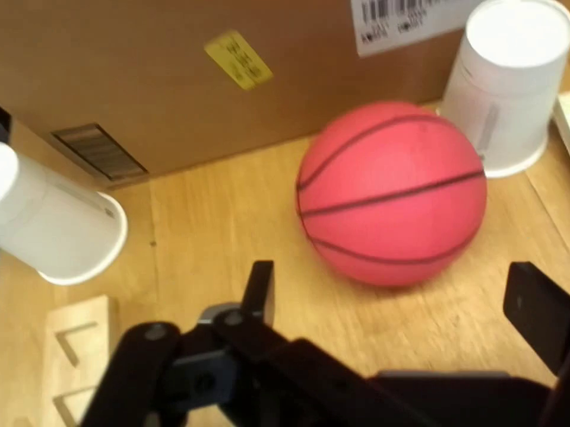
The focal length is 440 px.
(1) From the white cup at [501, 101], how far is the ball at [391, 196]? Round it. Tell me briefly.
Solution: Somewhere around 12 cm.
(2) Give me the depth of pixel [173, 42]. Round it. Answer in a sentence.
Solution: Pixel [173, 42] sits about 28 cm away.
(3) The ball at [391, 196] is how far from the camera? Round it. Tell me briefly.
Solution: Approximately 23 cm.
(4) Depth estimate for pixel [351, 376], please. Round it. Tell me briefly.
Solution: Roughly 9 cm.
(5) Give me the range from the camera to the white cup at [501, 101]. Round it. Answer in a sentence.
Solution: The depth is 28 cm.
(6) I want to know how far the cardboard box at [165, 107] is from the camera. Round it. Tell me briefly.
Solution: Approximately 33 cm.
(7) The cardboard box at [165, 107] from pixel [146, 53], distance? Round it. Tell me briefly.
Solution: Just about 5 cm.
